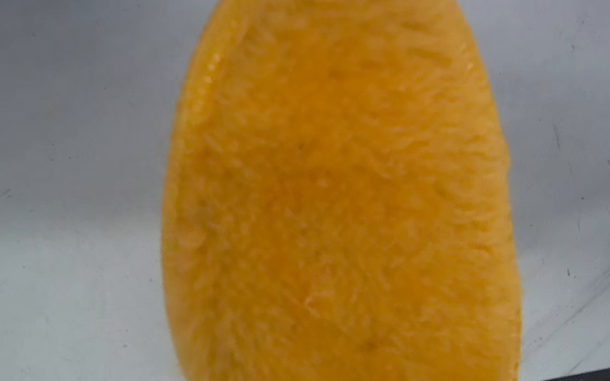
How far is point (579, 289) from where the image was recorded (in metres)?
0.29

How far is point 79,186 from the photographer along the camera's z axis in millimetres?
184

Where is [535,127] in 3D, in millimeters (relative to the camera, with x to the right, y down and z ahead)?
(148, -36, 283)

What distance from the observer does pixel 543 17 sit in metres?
0.29

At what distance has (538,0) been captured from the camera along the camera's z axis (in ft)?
0.94

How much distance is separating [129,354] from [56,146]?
9.2cm

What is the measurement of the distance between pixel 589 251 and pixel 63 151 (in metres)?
0.33

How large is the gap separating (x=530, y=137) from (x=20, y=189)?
28.7cm

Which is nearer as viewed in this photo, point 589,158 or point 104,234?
point 104,234

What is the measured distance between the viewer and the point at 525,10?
28.4 cm

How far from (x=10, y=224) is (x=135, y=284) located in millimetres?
56

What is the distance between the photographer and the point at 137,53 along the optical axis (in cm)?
19.8

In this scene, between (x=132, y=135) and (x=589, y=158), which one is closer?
(x=132, y=135)

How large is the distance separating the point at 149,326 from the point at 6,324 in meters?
0.06

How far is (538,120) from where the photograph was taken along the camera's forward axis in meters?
0.28

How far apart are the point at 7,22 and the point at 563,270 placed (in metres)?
0.34

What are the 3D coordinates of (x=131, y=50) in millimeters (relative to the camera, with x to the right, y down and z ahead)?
(-78, -57, 197)

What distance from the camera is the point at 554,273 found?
284 millimetres

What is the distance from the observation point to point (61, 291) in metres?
0.18

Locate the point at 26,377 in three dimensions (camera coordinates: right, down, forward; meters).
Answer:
(-0.121, 0.076, 0.169)
